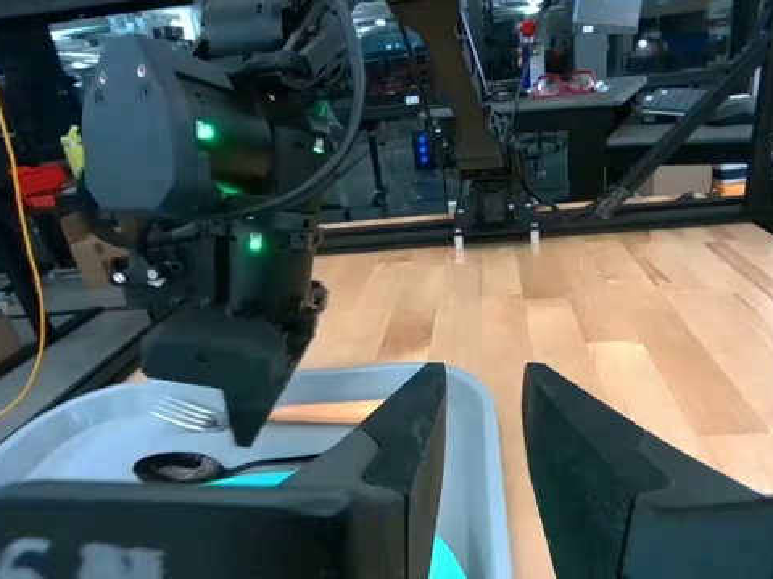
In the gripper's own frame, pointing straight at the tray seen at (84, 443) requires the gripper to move down.
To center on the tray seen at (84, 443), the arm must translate left.
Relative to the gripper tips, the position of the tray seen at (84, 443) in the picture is lower.
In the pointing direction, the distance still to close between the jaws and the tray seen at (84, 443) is 25 centimeters.
